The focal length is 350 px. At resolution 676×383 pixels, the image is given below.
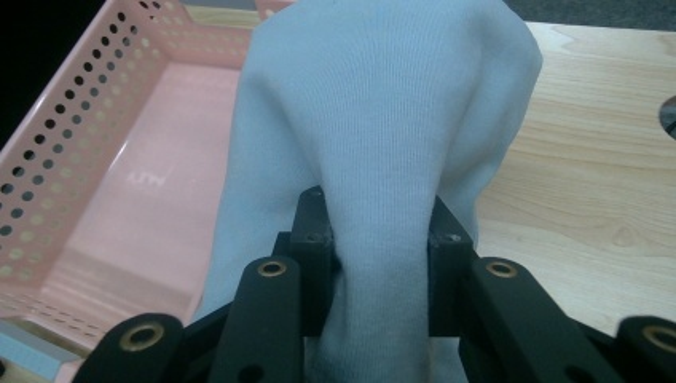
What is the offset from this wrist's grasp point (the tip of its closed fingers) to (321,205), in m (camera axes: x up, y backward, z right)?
(0.003, 0.021, -0.013)

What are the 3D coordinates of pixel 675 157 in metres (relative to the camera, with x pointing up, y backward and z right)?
(0.024, -0.247, 0.242)

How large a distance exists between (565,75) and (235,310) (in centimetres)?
33.0

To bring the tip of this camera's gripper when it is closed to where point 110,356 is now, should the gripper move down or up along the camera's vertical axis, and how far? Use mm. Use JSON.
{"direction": "down", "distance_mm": 18}

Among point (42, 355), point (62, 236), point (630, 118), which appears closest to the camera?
point (42, 355)

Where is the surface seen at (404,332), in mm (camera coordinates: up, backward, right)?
(-30, -72, 14)

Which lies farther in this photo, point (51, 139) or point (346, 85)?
point (51, 139)

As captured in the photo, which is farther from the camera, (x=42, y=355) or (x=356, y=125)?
(x=42, y=355)

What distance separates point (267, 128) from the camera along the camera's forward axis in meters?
0.098

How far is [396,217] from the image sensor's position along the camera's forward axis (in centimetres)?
7.5

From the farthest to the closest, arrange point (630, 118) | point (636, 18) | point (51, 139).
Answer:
point (636, 18)
point (51, 139)
point (630, 118)

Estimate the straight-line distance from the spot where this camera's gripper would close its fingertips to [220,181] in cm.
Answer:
23.3

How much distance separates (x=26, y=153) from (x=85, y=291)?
0.123 m

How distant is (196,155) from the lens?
1.084 ft

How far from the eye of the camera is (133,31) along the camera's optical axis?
13.32 inches

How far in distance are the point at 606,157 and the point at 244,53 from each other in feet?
1.062

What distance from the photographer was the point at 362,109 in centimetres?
8.0

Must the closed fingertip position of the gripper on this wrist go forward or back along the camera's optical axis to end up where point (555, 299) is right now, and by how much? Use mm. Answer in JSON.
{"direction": "forward", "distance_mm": 117}

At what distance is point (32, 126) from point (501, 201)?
1.216 ft

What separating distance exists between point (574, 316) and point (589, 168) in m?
0.109

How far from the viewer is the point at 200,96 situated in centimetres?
35.8

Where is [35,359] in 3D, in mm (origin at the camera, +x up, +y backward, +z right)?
(-107, -219, -191)

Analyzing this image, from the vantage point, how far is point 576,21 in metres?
1.086

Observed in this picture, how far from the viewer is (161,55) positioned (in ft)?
1.219

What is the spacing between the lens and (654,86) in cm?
26.9

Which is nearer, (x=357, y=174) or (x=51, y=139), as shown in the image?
(x=357, y=174)

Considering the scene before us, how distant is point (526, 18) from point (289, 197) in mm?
1332
